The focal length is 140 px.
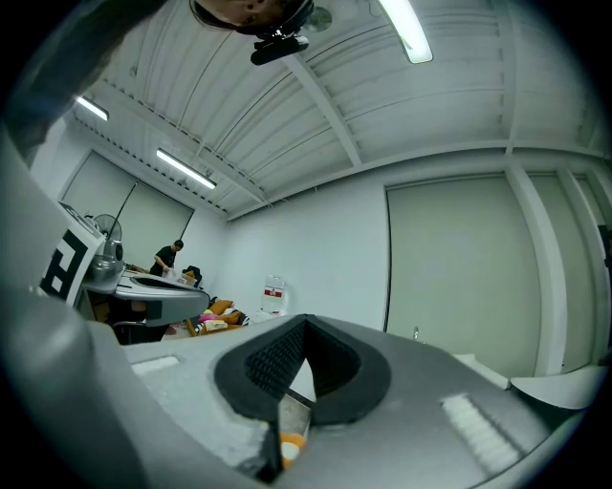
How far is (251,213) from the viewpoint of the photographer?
9.941 ft

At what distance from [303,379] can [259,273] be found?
1.477m

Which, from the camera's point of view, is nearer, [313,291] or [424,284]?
[424,284]

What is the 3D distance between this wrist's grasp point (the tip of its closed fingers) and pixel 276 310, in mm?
1571

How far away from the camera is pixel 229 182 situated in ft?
7.898

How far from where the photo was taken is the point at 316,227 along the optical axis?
1.780 meters

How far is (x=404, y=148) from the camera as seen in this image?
4.062 ft

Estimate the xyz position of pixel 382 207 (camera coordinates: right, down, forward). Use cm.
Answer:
(78.0, -40.1, 138.4)

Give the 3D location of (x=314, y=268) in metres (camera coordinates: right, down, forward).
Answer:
(0.076, 0.250, 1.566)

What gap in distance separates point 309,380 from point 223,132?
301.5cm

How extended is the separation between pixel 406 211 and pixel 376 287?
863 millimetres

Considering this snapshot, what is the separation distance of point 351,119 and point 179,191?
365.7cm

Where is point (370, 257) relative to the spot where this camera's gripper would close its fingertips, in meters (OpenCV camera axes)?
(0.594, 0.052, 1.168)

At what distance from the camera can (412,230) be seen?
1225mm

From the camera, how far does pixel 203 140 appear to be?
1.552 meters

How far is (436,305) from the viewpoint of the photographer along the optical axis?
2.922ft

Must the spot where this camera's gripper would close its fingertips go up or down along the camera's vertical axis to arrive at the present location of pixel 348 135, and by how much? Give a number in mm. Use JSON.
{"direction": "up", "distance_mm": 1196}

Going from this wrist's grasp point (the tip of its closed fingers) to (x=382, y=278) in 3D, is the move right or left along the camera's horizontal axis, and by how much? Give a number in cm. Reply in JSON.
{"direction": "right", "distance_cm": 65.9}

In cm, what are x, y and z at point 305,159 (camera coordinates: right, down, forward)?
(-2.2, -116.2, 177.8)

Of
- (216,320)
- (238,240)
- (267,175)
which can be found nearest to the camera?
(216,320)

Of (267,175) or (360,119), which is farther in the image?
(267,175)

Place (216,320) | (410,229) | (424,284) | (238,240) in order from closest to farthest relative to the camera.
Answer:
(424,284), (410,229), (216,320), (238,240)

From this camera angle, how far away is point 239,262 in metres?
2.551

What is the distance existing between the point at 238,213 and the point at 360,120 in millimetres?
3006

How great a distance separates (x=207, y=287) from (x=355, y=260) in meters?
3.430

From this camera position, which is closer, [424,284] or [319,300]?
[424,284]

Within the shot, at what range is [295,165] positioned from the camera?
6.236 feet
